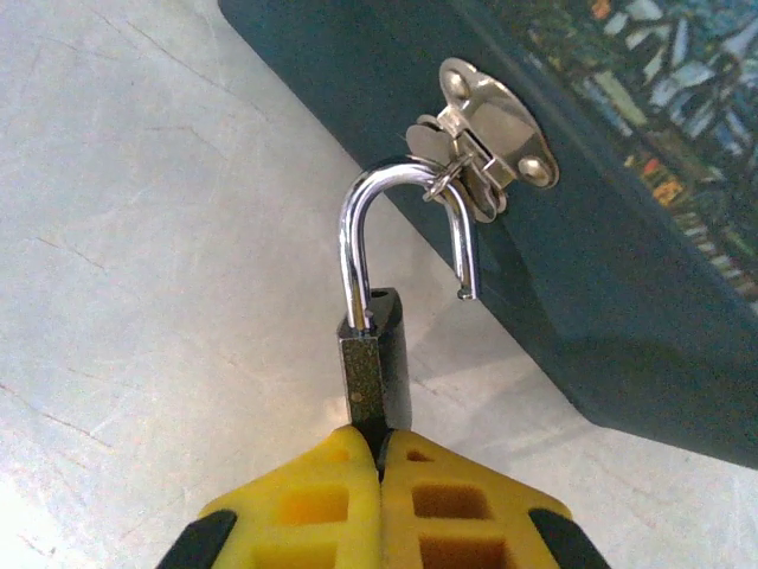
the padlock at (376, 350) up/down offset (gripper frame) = Up 2 cm
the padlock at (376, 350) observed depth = 9 cm
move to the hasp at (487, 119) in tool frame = Right 1 cm, up 6 cm and forward 0 cm
